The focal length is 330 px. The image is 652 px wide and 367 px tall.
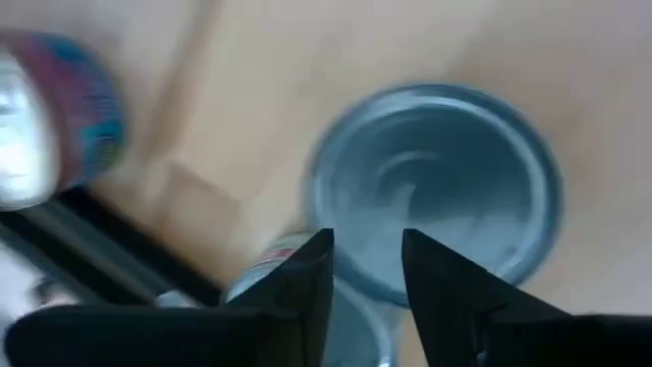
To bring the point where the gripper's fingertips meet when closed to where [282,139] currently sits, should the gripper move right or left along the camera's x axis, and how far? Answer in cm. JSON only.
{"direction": "left", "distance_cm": 3.1}

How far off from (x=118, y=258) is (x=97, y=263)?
0.019 meters

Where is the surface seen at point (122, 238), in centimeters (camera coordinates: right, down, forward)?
(-11.8, 2.9, 18.7)

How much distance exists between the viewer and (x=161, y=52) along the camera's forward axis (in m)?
0.148

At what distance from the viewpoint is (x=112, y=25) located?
0.150 m

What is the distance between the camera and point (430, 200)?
12.9cm

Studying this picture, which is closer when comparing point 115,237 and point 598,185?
point 598,185

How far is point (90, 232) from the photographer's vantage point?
0.610 ft

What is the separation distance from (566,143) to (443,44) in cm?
5.6

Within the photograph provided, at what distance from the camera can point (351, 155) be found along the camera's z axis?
132 millimetres

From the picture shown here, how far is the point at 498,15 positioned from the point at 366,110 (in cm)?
5.4

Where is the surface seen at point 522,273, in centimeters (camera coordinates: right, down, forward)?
(7.7, 3.5, 13.1)

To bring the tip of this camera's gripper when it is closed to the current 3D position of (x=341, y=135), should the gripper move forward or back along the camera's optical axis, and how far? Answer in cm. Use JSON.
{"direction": "forward", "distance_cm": 2.3}

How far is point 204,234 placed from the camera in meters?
0.179

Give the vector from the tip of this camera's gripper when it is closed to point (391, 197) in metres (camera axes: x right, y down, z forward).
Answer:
(0.015, -0.015, 0.024)

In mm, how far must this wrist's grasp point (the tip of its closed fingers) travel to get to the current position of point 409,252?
19

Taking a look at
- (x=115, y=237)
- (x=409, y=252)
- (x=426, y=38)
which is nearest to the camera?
(x=409, y=252)

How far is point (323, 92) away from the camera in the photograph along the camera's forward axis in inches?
5.29

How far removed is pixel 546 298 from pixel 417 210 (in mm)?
69

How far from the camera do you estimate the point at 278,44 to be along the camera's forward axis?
0.133 m

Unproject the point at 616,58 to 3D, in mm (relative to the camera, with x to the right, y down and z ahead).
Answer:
(92, -41, 104)

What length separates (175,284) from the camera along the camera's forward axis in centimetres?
18.1

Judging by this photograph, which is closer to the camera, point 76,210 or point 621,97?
point 621,97

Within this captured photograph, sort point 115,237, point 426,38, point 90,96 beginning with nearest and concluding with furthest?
point 426,38, point 90,96, point 115,237

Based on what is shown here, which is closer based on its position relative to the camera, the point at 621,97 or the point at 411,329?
the point at 621,97

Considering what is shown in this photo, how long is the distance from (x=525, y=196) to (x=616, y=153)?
0.033 metres

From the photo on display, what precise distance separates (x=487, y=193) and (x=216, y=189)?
124mm
